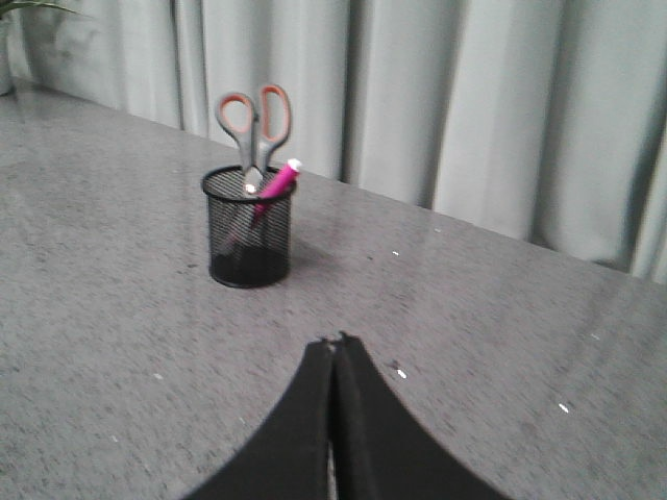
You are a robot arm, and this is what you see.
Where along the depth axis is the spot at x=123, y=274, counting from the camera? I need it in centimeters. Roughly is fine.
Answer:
50
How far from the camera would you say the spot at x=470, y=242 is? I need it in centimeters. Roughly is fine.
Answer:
61
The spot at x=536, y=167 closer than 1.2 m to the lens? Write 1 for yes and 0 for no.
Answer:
1
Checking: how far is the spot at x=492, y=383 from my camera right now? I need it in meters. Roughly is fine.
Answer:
0.40
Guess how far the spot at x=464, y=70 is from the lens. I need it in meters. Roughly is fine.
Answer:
0.60
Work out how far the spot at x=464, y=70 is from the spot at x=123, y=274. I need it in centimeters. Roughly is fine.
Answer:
44
